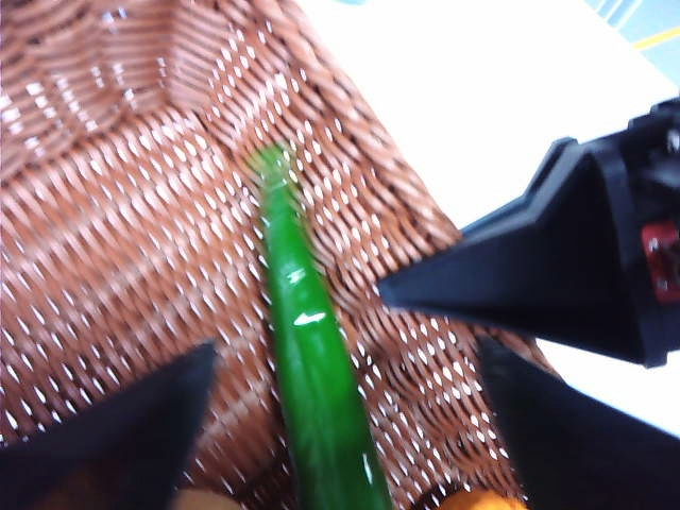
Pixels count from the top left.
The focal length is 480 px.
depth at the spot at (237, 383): 22 centimeters
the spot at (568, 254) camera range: 15 centimeters
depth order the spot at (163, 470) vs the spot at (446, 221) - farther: The spot at (446, 221)
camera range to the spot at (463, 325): 20 centimeters
